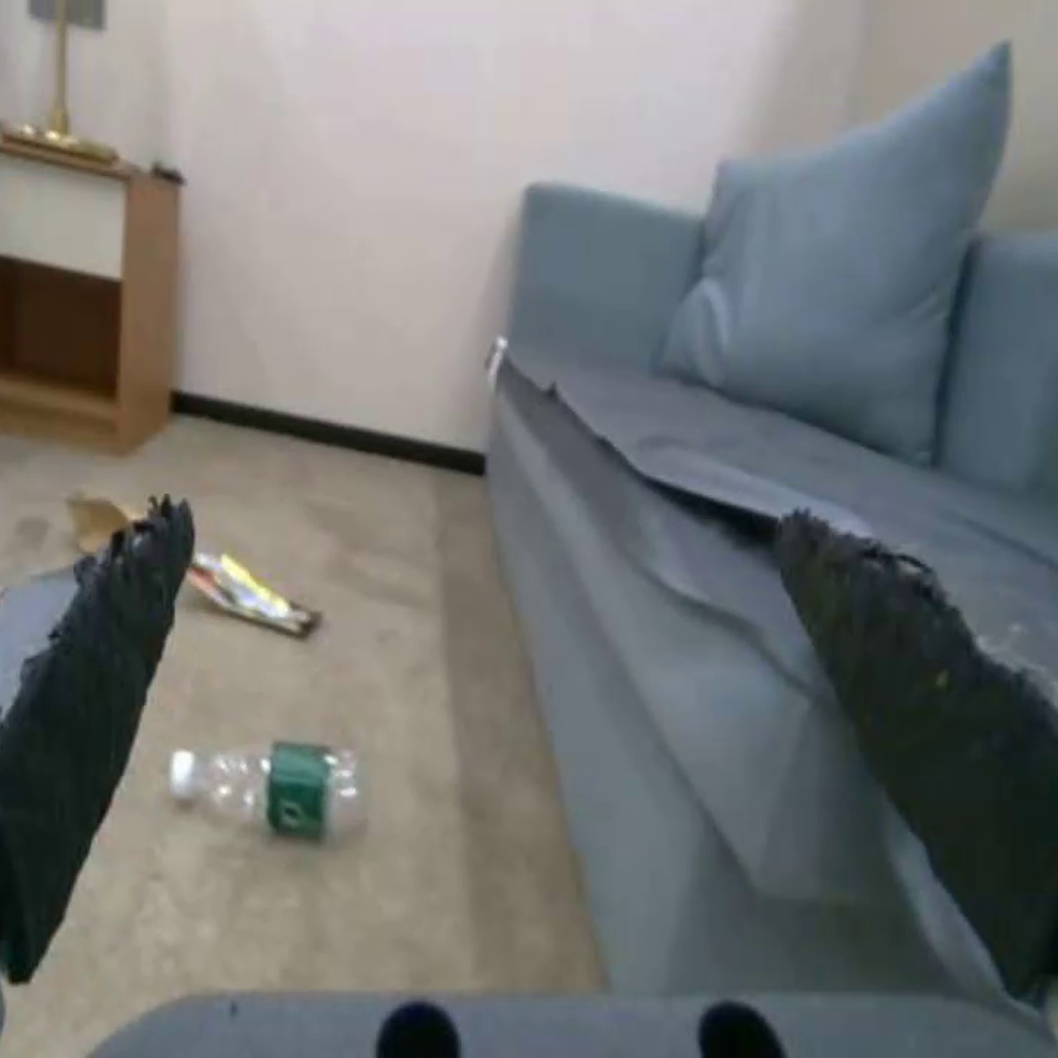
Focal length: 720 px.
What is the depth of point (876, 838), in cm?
40.8
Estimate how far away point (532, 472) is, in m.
1.05
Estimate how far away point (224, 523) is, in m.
1.32
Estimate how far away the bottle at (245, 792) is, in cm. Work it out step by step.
Physical size ≈ 18.2 cm
Edges: (171, 792), (360, 792)
Size in pixels = 360 - 171 = 189 px
Depth = focal length * physical size / size in pixels = 720 * 18.2 / 189 = 69.3 cm
